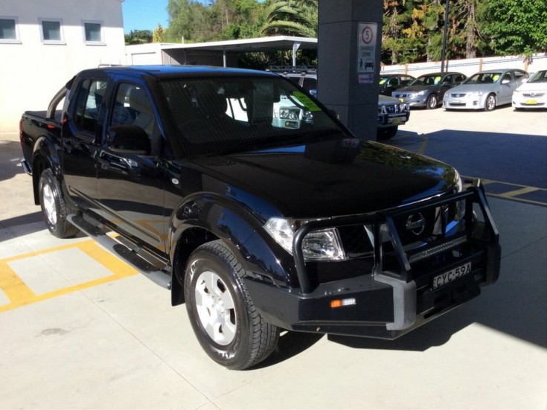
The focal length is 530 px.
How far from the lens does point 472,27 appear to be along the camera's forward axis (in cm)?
3613

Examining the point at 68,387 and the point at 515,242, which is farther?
the point at 515,242

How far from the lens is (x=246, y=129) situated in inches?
163

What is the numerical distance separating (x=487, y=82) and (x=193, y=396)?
20.5 meters

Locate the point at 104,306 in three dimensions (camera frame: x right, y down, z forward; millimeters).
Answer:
(-1406, 849, 4426)

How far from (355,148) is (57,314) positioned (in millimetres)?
2731

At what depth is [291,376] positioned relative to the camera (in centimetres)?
338

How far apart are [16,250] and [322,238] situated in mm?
4221

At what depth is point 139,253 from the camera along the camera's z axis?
4.36m

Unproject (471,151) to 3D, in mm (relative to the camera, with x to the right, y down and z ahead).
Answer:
(4305, -1165, 11563)

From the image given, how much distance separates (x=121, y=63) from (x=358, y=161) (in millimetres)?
16335

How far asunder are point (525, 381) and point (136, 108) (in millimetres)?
3402

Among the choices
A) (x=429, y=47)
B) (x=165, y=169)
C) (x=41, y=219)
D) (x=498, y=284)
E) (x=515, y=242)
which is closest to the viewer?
(x=165, y=169)

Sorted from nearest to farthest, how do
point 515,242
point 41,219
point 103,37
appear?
1. point 515,242
2. point 41,219
3. point 103,37

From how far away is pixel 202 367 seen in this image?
138 inches

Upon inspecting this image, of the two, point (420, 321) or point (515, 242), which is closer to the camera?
point (420, 321)

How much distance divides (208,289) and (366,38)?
19.6 feet

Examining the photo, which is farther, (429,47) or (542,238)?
(429,47)

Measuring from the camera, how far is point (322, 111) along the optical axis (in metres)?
4.77

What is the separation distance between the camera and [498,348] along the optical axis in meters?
3.66

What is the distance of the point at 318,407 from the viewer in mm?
3086

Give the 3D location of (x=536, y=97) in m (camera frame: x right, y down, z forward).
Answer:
(9.18, -3.74, 18.53)

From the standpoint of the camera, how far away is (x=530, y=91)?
1870cm
